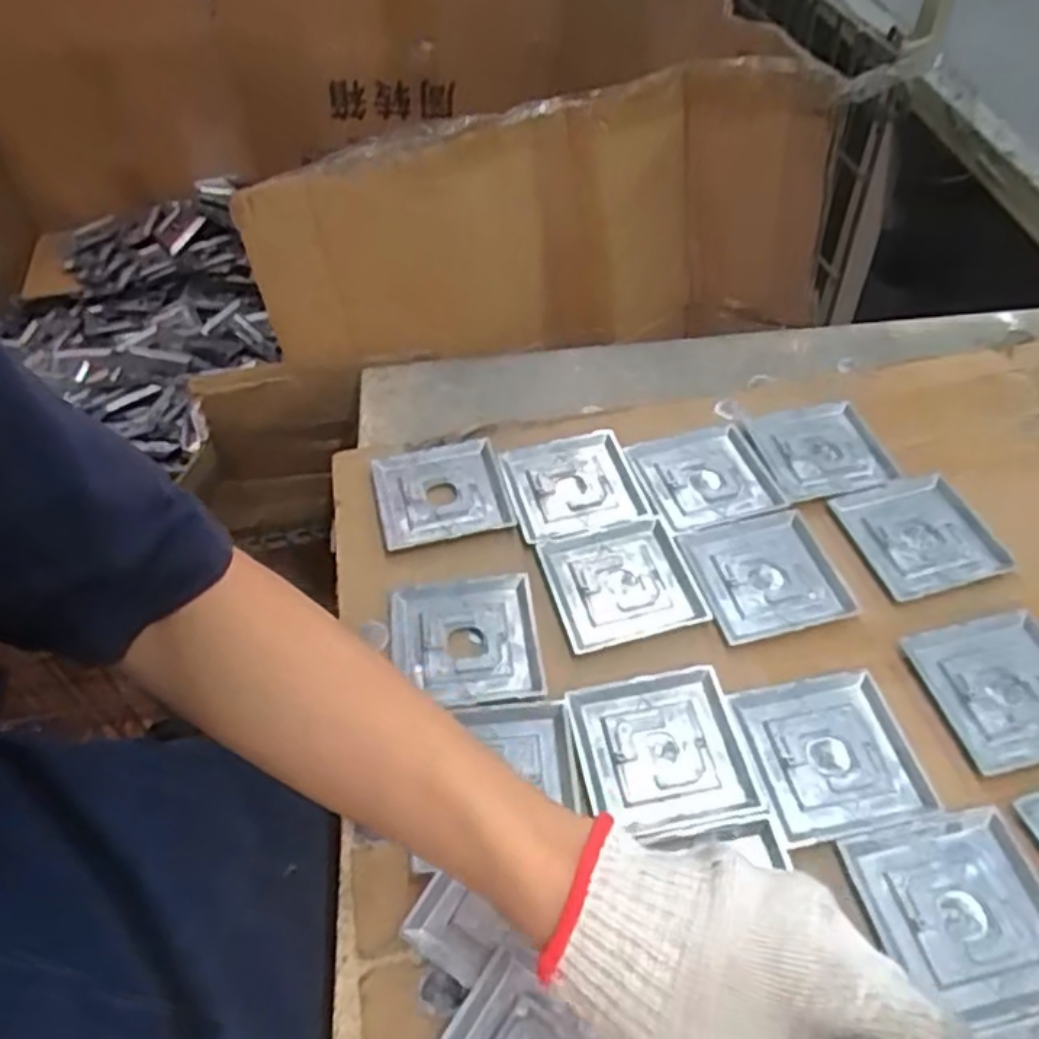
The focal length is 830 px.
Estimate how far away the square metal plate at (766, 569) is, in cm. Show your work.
Edges: (676, 537), (857, 610)
Physical span ≈ 12.9 cm
Span in pixels = √((857 − 676)² + (610 − 537)²) = 195 px
Depth = focal length × physical span / span in pixels = 830 × 12.9 / 195 = 54.9 cm
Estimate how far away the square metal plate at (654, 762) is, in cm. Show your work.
Edges: (580, 771), (736, 735)
Physical span ≈ 9.2 cm
Span in pixels = √((736 − 580)² + (771 − 735)²) = 160 px
Depth = focal length × physical span / span in pixels = 830 × 9.2 / 160 = 47.7 cm
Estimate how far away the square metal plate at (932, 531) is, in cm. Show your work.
Edges: (828, 503), (1013, 567)
Physical span ≈ 13.4 cm
Span in pixels = √((1013 − 828)² + (567 − 503)²) = 196 px
Depth = focal length × physical span / span in pixels = 830 × 13.4 / 196 = 56.7 cm
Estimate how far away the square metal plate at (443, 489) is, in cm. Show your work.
Edges: (376, 509), (500, 483)
Physical span ≈ 9.4 cm
Span in pixels = √((500 − 376)² + (509 − 483)²) = 127 px
Depth = focal length × physical span / span in pixels = 830 × 9.4 / 127 = 61.4 cm
